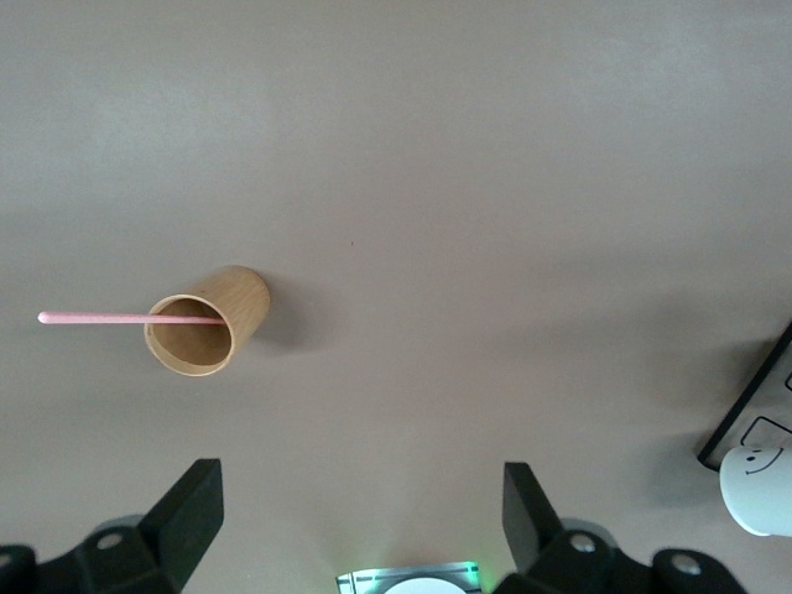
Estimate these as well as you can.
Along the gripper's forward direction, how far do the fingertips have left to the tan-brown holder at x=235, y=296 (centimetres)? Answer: 31.3 centimetres.
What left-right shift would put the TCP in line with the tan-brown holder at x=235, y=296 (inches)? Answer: 5.8 inches to the left.
